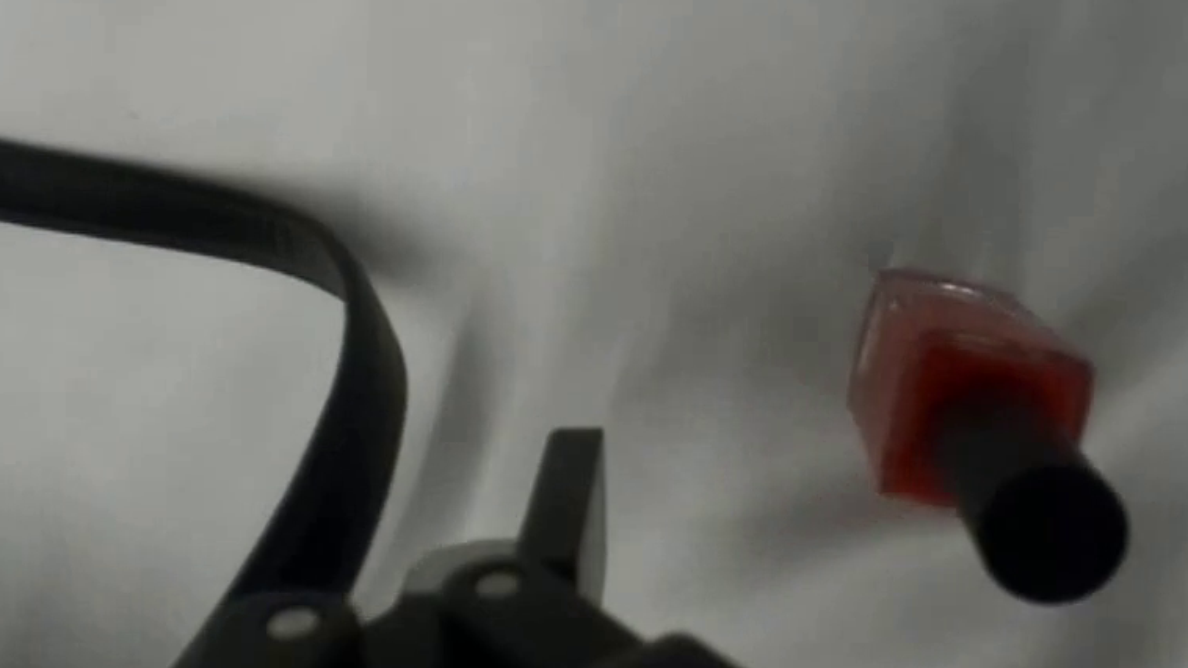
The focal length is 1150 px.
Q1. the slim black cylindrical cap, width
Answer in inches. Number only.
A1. 0.6

